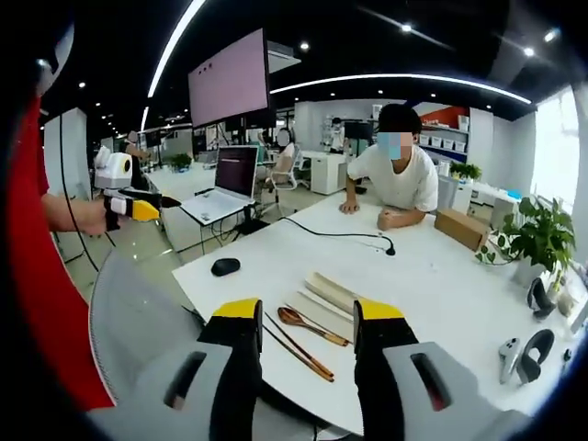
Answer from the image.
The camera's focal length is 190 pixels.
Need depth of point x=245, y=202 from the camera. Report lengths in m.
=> 0.848 metres.
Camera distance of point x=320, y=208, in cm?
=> 114.8 centimetres.
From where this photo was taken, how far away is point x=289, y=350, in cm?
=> 34.4 centimetres.
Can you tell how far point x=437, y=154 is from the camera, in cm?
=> 442.7 centimetres.
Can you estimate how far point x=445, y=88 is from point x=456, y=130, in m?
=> 1.277 metres.
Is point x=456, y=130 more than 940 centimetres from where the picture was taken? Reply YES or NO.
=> NO.
